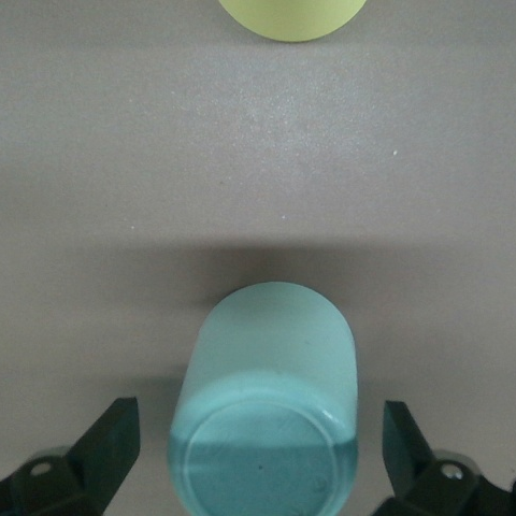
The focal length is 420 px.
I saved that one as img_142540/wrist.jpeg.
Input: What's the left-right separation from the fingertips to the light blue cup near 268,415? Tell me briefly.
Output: Best guess: 0.4cm to the right.
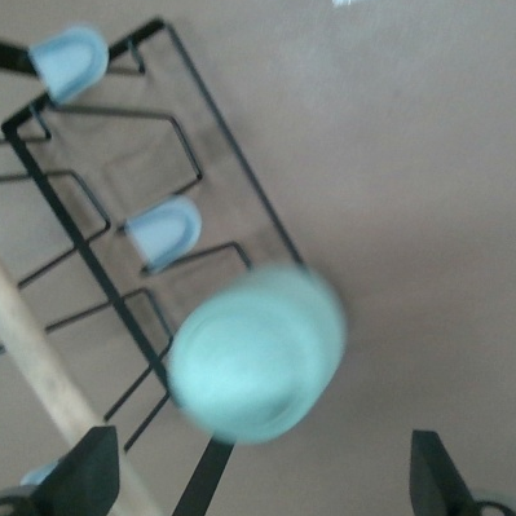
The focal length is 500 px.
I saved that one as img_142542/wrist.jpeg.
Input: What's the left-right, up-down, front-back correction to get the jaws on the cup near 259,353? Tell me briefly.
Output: 0.8cm to the left, 1.0cm up and 6.5cm forward in the hand's frame.
